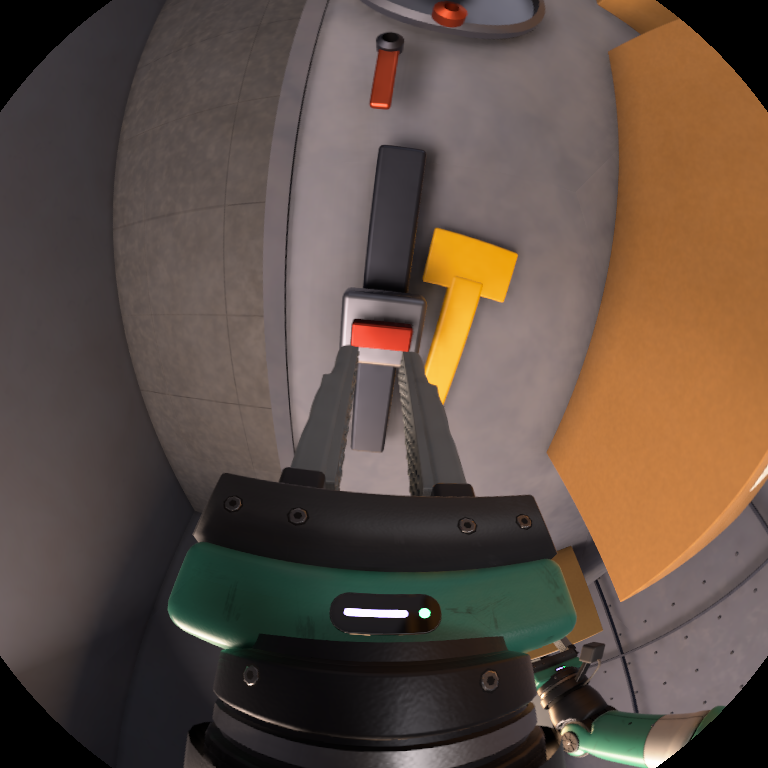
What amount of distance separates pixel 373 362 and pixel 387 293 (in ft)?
0.171

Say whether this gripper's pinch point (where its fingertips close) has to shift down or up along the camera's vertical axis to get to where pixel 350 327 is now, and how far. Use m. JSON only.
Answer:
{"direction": "up", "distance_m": 0.026}

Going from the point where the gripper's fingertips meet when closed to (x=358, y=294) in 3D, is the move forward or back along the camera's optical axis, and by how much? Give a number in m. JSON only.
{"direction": "forward", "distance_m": 0.019}

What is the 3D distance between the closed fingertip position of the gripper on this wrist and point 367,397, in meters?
0.091

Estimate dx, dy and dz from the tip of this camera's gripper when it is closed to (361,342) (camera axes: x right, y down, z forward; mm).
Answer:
(-13, -15, 24)

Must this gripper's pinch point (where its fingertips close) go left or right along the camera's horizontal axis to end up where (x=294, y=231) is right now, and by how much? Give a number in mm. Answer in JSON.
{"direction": "left", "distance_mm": 71}

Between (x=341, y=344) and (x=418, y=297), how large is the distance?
0.065 metres

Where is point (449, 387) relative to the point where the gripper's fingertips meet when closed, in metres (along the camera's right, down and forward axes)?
(0.065, 0.017, 0.099)

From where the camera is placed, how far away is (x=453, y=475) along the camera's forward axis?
8.3 cm

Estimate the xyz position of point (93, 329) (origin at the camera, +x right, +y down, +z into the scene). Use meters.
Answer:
(-1.347, -0.253, 0.801)

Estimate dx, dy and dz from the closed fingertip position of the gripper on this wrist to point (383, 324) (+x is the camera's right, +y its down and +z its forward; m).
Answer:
(0.002, -0.026, 0.020)

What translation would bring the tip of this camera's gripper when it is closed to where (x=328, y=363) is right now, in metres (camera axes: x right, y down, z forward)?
(-0.049, -0.006, 0.095)

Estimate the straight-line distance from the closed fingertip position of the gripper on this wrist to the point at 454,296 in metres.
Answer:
0.100

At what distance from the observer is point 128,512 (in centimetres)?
102.7

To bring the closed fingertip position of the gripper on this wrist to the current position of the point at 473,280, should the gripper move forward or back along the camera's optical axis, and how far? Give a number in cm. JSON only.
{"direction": "forward", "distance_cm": 4.8}

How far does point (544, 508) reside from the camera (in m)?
0.399

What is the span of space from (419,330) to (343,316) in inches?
2.15

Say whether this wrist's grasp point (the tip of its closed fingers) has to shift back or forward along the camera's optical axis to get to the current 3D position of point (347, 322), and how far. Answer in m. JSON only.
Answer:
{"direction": "forward", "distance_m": 0.027}

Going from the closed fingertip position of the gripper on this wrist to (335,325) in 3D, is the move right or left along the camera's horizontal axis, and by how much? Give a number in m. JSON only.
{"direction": "left", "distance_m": 0.040}

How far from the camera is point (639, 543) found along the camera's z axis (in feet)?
0.473
